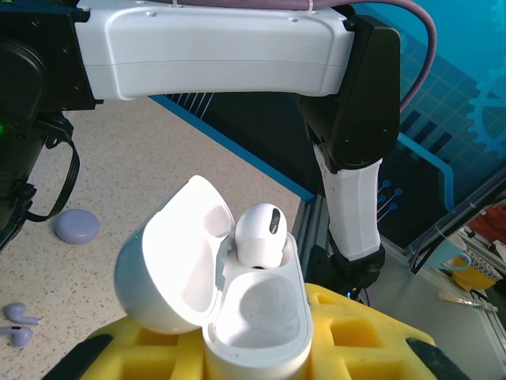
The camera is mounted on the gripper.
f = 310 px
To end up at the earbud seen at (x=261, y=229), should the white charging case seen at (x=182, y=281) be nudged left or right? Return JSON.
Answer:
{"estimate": "right"}
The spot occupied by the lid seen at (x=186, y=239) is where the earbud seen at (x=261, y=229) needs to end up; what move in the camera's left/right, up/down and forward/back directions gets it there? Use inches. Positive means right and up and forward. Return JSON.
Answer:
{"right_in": -0.7, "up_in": 0.0, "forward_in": -0.6}
